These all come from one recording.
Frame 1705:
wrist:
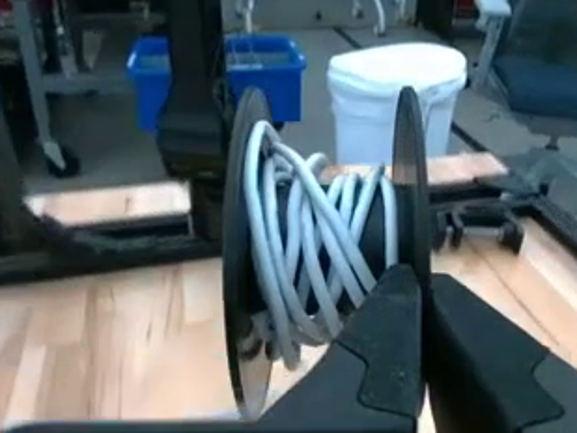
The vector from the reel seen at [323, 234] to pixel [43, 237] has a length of 0.52 metres.
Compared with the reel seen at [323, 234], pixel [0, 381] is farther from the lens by 0.38 metres.
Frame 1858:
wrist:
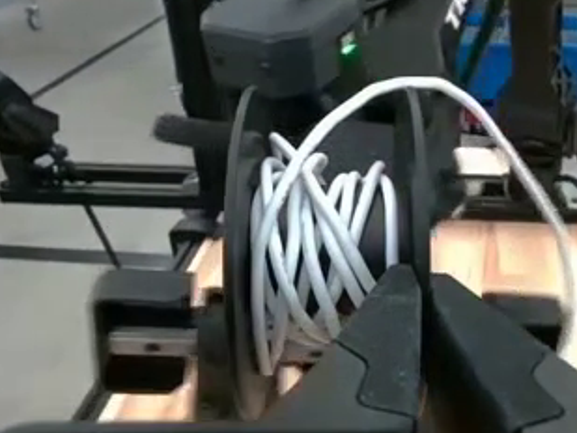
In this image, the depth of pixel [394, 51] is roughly 0.33 metres.
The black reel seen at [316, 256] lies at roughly 0.12 metres from the camera.
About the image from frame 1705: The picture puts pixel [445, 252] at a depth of 0.64 metres.
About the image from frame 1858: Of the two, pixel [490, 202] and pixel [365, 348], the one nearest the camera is pixel [365, 348].
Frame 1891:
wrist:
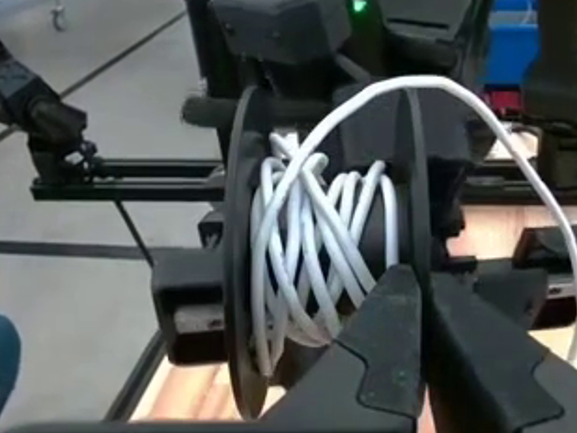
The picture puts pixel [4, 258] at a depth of 2.11 metres.
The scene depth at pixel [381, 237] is 0.12 metres.
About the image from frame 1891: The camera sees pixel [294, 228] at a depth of 0.12 metres.
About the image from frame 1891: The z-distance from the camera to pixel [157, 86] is 3.24 metres.
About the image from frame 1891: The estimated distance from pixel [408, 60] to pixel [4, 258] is 2.08 metres.
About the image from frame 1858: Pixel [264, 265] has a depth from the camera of 0.12 metres.
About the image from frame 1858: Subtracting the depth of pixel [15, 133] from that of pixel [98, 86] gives 2.58 metres.
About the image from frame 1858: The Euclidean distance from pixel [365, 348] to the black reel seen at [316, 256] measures 0.05 metres.
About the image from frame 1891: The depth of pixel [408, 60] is 0.28 metres.
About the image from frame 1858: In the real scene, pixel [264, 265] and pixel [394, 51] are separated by 0.24 metres, point to point.
